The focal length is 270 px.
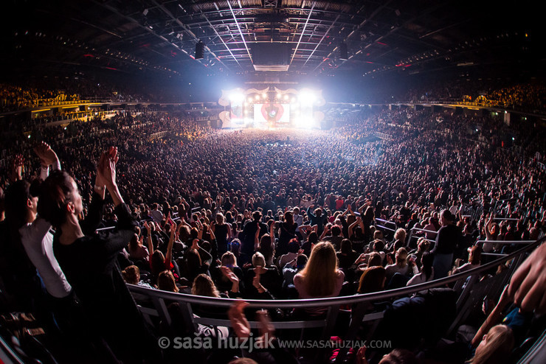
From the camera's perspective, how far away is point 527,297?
1880 millimetres

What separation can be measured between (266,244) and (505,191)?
10.4 m

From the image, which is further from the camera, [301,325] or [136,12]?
[136,12]

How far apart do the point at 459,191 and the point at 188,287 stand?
468 inches

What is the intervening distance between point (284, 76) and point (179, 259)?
44435 mm

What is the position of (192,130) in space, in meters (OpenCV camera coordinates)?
(-10.68, -6.84, 36.44)

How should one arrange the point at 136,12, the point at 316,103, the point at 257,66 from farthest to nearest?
the point at 316,103 > the point at 257,66 > the point at 136,12

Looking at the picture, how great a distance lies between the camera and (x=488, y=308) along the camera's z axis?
8.21 ft

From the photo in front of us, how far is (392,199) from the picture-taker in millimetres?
10812

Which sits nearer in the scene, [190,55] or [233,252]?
[233,252]

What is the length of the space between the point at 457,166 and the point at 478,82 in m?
12.5

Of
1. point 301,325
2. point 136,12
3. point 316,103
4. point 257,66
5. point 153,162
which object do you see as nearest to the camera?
point 301,325

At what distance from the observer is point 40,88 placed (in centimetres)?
1992

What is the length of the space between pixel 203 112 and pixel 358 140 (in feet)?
86.4

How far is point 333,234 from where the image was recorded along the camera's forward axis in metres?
5.13

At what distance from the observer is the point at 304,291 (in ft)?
7.77

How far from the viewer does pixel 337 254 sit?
13.1 ft

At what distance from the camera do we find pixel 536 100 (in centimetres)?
1575

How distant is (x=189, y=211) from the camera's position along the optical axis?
909 cm

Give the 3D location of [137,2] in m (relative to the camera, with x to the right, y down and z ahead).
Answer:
(-6.19, -8.21, 12.48)

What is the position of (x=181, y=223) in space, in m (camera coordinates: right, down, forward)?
(-2.13, 0.97, 6.37)

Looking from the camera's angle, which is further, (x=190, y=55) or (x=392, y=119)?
(x=392, y=119)

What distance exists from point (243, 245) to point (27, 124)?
18.9 m
